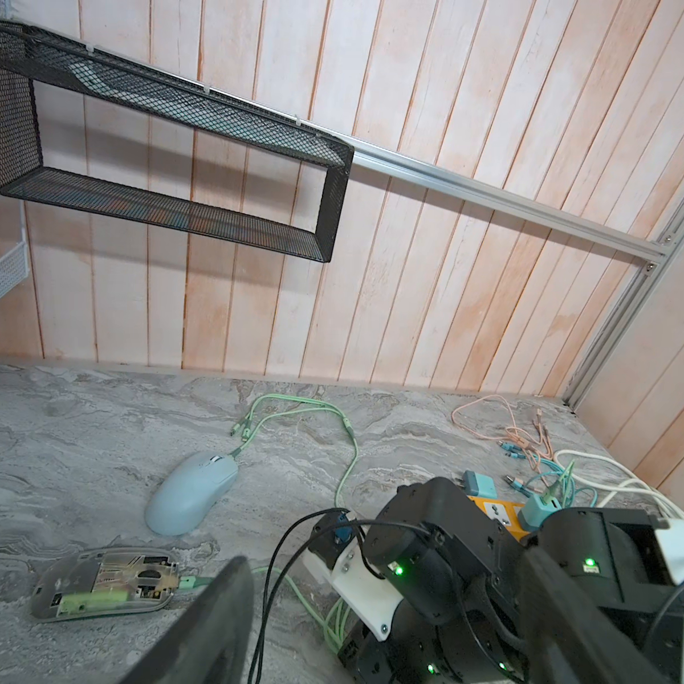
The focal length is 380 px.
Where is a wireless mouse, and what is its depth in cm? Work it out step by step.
Position in the image: (205, 476)
Edge pixels: (169, 475), (208, 509)
Size in pixels = sqrt((208 - 169)^2 + (509 - 475)^2) = 52 px
Real size: about 5.5 cm
Depth = focal length * real size / size in pixels = 380 * 5.5 / 52 = 40.2 cm
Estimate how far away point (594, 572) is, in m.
0.202
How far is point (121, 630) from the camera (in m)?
0.328
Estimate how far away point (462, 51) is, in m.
0.539
